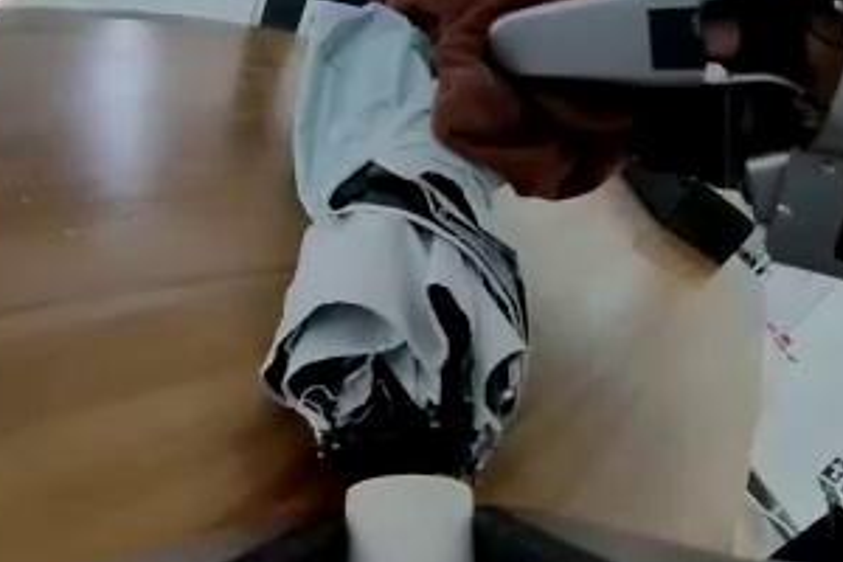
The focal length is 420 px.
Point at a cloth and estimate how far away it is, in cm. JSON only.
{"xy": [397, 349], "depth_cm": 10.4}
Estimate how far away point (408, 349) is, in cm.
10.4
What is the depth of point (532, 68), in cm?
13.6
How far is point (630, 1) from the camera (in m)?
0.10
